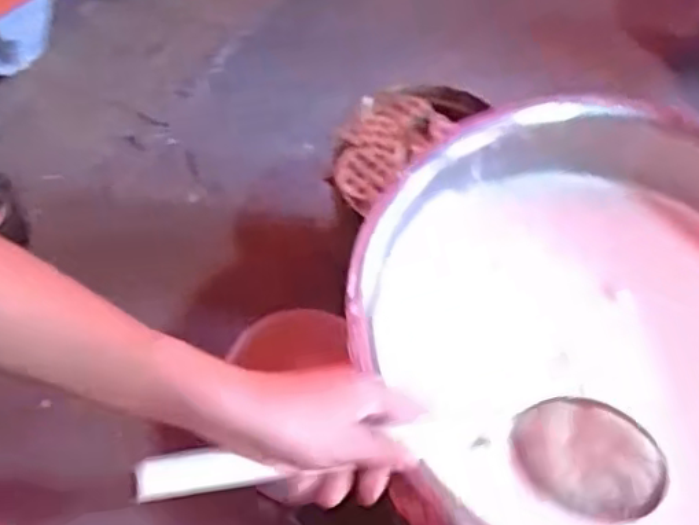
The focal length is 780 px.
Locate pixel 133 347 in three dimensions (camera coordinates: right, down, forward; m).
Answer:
(-0.112, 0.044, 0.397)

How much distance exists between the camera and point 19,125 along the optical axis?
1.624m

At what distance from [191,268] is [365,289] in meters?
0.902

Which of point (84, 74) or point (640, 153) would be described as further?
point (84, 74)

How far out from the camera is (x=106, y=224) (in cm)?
162.9

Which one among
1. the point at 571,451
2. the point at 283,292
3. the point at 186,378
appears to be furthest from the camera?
the point at 283,292

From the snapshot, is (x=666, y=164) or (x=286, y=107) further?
(x=286, y=107)

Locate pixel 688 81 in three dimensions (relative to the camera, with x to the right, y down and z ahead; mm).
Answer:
(806, -432, 1905)

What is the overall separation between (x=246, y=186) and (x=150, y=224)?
0.748 ft

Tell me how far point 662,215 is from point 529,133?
16.9 centimetres

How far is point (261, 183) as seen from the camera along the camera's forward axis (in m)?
1.710

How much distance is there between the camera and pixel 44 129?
1642 mm

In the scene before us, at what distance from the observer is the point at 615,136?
879mm

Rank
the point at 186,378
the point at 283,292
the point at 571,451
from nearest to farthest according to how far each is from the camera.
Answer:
the point at 186,378, the point at 571,451, the point at 283,292

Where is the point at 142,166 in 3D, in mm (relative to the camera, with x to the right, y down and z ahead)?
(-462, -213, 1695)

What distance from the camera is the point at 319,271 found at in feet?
5.231

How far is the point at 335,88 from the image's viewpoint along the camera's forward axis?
5.892 feet

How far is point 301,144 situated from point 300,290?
1.185 ft

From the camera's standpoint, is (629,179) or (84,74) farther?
(84,74)

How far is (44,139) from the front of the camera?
64.48 inches

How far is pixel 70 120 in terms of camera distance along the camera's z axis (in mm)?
1660

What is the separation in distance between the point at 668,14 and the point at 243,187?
1151 millimetres

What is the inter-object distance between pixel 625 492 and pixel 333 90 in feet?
4.646
